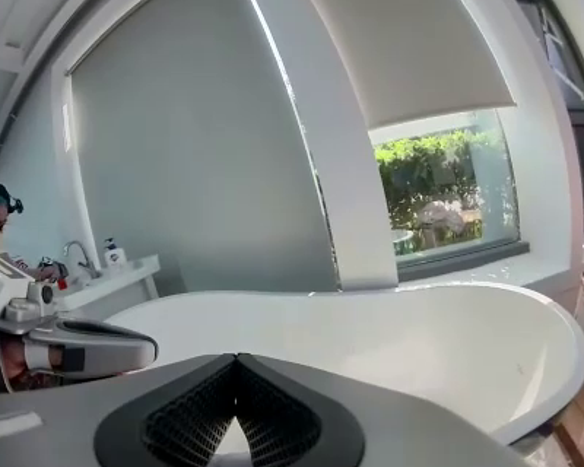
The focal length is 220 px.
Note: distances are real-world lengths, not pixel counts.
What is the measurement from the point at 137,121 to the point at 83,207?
765 millimetres

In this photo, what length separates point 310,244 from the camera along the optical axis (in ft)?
3.144

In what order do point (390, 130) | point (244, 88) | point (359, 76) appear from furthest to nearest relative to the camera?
1. point (390, 130)
2. point (244, 88)
3. point (359, 76)

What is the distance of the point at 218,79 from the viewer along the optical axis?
0.908m

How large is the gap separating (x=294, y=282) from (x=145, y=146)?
1078mm

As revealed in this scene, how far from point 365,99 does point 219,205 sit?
0.770 m

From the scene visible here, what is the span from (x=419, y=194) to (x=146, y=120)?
1463 mm

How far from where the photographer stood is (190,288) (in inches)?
42.62

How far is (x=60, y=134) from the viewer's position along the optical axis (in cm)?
99.5

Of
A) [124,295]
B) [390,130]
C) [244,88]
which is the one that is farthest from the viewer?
[390,130]

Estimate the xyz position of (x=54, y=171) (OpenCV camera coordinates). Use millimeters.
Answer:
(-1621, -487, 977)

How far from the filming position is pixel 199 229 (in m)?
1.025

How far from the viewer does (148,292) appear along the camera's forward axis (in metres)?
0.871

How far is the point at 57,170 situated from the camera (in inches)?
38.25

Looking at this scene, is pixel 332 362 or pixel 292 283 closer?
pixel 332 362

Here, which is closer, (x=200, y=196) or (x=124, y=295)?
(x=124, y=295)

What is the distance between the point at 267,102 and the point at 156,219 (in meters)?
0.824

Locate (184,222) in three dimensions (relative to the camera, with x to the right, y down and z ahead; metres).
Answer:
(-0.542, -0.062, 1.034)

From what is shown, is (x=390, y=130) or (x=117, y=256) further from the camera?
(x=390, y=130)

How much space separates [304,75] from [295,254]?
70.4 cm

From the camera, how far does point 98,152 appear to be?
1068mm

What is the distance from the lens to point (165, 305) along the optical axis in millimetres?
713

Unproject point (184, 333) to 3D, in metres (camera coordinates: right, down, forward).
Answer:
(-0.401, 0.388, 0.727)
